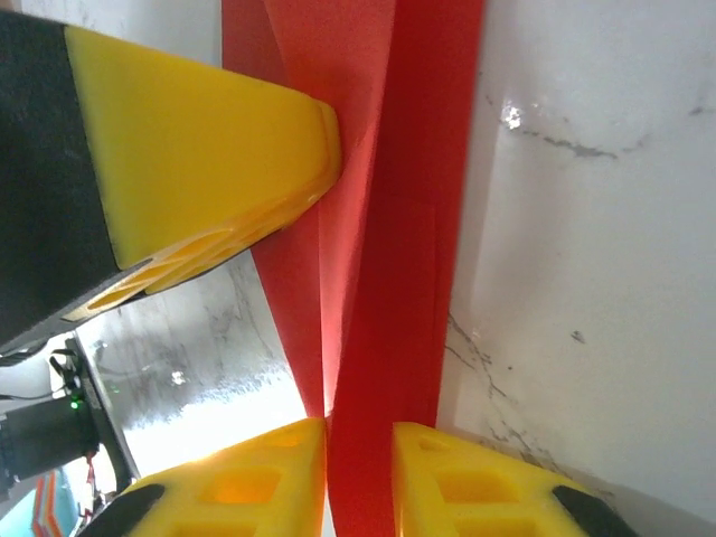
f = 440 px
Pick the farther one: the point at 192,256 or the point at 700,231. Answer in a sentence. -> Of the point at 192,256 and the point at 700,231, the one farther from the camera is the point at 192,256.
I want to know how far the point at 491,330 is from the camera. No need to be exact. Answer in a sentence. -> The point at 491,330 has a depth from the camera of 3 in.
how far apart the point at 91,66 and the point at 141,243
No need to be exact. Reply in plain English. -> Straight-line distance, the point at 91,66 to the point at 141,243: 1 in.
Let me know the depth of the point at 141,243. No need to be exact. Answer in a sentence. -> From the viewpoint of this photo, the point at 141,243 is 3 in away.
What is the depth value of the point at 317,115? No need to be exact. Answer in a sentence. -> The camera sees the point at 317,115 at a depth of 3 in.
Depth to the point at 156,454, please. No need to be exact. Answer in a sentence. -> The z-distance from the camera to the point at 156,454 is 11 in.
